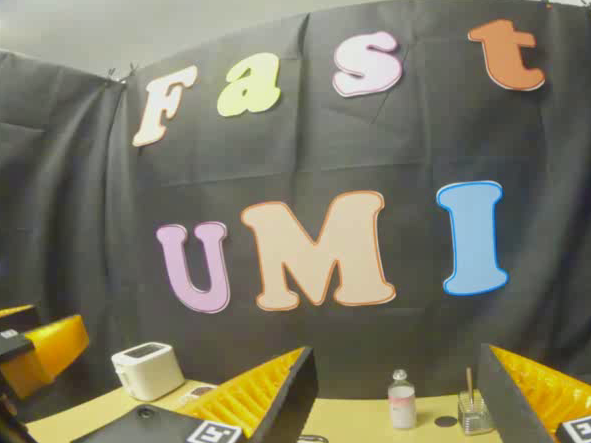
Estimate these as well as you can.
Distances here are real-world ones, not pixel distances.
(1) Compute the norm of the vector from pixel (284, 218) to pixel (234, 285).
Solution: The distance from pixel (284, 218) to pixel (234, 285) is 0.270 m.
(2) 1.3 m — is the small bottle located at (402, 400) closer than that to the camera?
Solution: Yep.
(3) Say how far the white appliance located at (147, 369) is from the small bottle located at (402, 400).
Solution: The direct distance between the white appliance located at (147, 369) and the small bottle located at (402, 400) works out to 0.758 m.
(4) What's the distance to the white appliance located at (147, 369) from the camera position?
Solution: From the lens, the white appliance located at (147, 369) is about 0.836 m away.
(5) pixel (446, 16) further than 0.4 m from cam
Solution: Yep.
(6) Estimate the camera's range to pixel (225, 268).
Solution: Pixel (225, 268) has a depth from the camera of 0.908 m.
